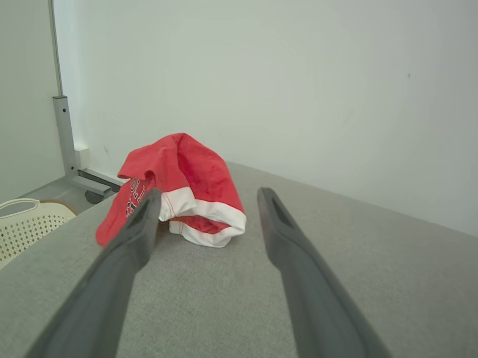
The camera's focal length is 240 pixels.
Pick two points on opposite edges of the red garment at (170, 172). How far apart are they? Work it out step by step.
True size ≈ 12.2 cm
Edges: (170, 232), (171, 135)
Size in the image = √((171 - 170)² + (232 - 135)²) = 97 px
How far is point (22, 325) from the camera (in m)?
0.211
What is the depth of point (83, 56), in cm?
83.8
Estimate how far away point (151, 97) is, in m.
0.776
